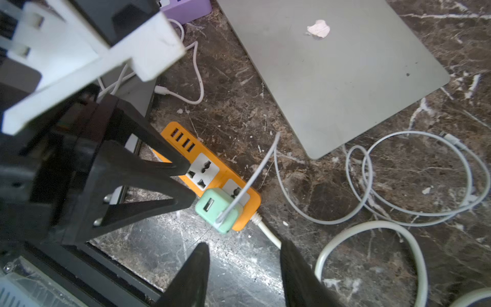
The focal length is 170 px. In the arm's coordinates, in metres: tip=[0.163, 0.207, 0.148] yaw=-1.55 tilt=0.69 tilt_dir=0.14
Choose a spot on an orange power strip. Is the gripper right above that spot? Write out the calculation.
Orange power strip: pixel (252, 210)
Going straight down, the gripper lands at: (255, 219)
Error right in the image: about -0.003 m
Error up in the image: about 0.010 m
Image right, in the arm's axes = (cos(yaw), sin(yaw)) = (cos(-1.55), sin(-1.55)) = (0.021, -1.000)
Image up, in the arm's axes = (-sin(yaw), cos(yaw)) = (1.000, 0.021)
Move = error right * image right + error up * image up = -0.003 * (0.021, -1.000) + 0.010 * (1.000, 0.021) = (0.010, 0.003) m
Goal = tip + move = (0.163, 0.207) + (0.010, 0.003) = (0.173, 0.210) m
Distance to move = sqrt(0.010^2 + 0.003^2) = 0.010 m
Lined up (within 0.02 m)? 0.010 < 0.02, so yes
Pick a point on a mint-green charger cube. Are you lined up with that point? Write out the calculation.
Mint-green charger cube: pixel (218, 210)
Going straight down, the gripper lands at: (255, 219)
Error right in the image: about -0.033 m
Error up in the image: about 0.014 m
Image right, in the arm's axes = (cos(yaw), sin(yaw)) = (cos(-1.55), sin(-1.55)) = (0.021, -1.000)
Image up, in the arm's axes = (-sin(yaw), cos(yaw)) = (1.000, 0.021)
Move = error right * image right + error up * image up = -0.033 * (0.021, -1.000) + 0.014 * (1.000, 0.021) = (0.013, 0.033) m
Goal = tip + move = (0.163, 0.207) + (0.013, 0.033) = (0.176, 0.240) m
Distance to move = sqrt(0.013^2 + 0.033^2) = 0.035 m
Lined up (within 0.02 m)? 0.035 >= 0.02, so no
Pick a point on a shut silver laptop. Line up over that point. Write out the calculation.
Shut silver laptop: pixel (331, 74)
Going straight down, the gripper lands at: (255, 219)
Error right in the image: about 0.109 m
Error up in the image: about 0.182 m
Image right, in the arm's axes = (cos(yaw), sin(yaw)) = (cos(-1.55), sin(-1.55)) = (0.021, -1.000)
Image up, in the arm's axes = (-sin(yaw), cos(yaw)) = (1.000, 0.021)
Move = error right * image right + error up * image up = 0.109 * (0.021, -1.000) + 0.182 * (1.000, 0.021) = (0.184, -0.105) m
Goal = tip + move = (0.163, 0.207) + (0.184, -0.105) = (0.347, 0.102) m
Distance to move = sqrt(0.184^2 + (-0.105)^2) = 0.212 m
Lined up before the move (within 0.02 m)? 0.212 >= 0.02, so no
